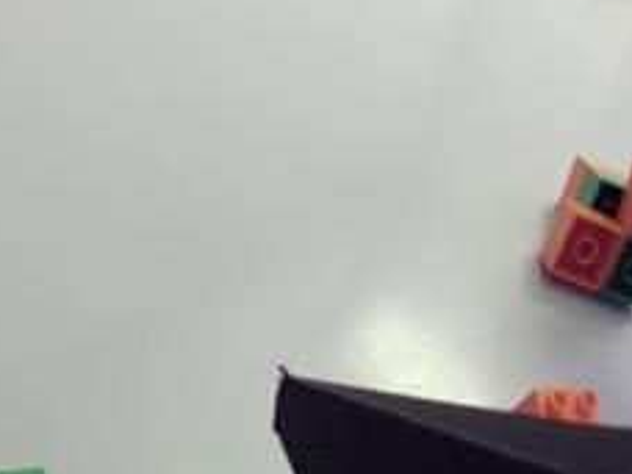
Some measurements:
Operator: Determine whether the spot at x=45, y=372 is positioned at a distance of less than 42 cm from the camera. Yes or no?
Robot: yes
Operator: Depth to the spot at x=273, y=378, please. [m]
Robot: It's 0.223 m away.
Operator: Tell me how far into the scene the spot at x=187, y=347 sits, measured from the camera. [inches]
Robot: Depth: 8.7 in.
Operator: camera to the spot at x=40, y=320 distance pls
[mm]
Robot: Roughly 211 mm.
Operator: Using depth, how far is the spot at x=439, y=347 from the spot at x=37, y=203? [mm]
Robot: I get 178 mm.
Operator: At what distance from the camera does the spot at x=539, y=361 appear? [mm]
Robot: Estimated at 262 mm.
